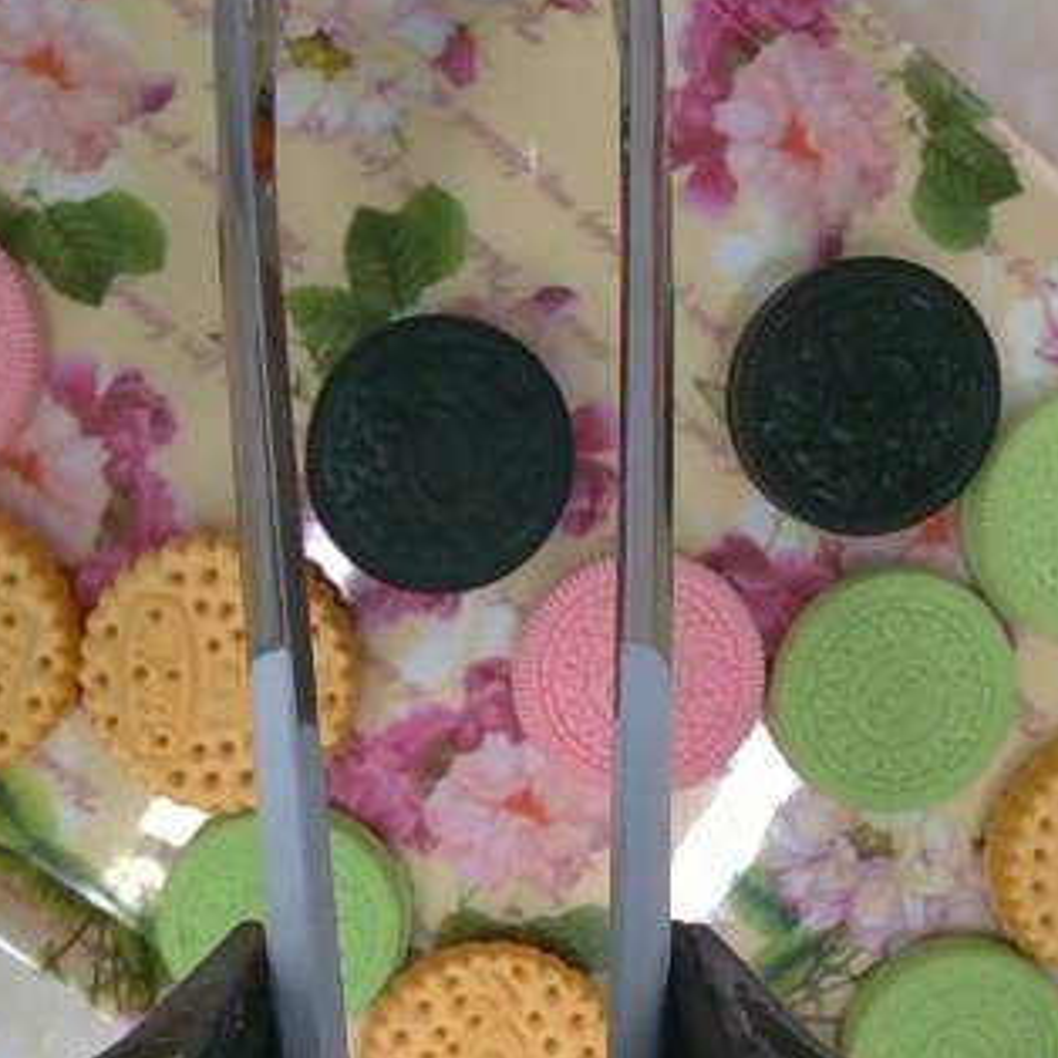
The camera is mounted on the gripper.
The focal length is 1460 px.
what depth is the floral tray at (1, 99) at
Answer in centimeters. Roughly 24.2 cm
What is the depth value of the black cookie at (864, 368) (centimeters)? Roughly 24.3 cm
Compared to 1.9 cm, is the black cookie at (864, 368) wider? Yes
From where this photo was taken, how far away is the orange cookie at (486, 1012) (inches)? Roughly 10.5 in
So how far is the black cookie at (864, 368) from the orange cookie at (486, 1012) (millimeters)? Roughly 130 mm
